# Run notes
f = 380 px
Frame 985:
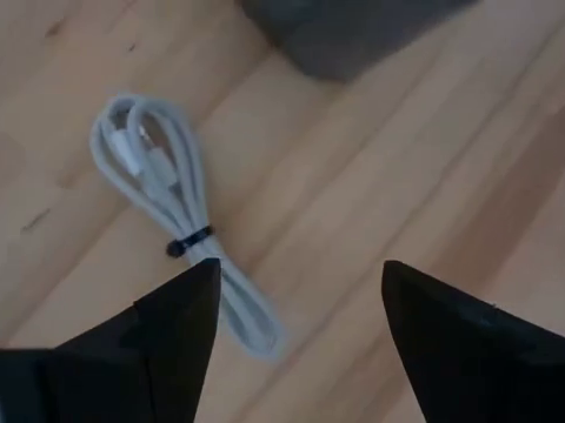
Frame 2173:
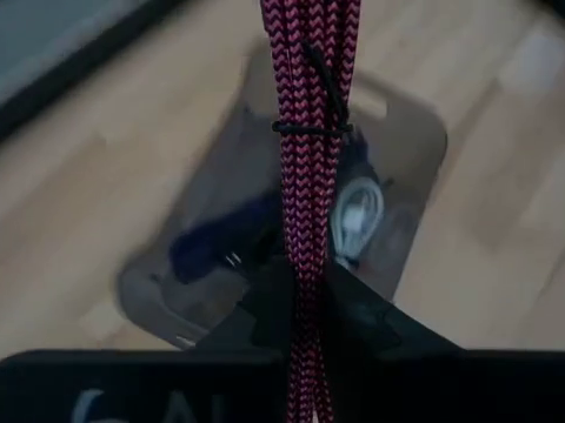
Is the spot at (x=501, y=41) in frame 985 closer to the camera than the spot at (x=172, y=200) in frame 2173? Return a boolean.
true
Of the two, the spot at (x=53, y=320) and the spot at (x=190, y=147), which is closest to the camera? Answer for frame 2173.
the spot at (x=53, y=320)
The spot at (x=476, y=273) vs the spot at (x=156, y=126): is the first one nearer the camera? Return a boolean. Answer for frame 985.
false
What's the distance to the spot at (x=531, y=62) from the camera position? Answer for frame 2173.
roughly 38.6 centimetres
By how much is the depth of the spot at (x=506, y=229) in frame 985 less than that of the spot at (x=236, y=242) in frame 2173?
10.6 centimetres
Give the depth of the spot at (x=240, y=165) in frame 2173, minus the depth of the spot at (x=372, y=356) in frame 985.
13.9 centimetres
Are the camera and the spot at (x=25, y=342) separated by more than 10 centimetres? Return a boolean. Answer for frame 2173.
true
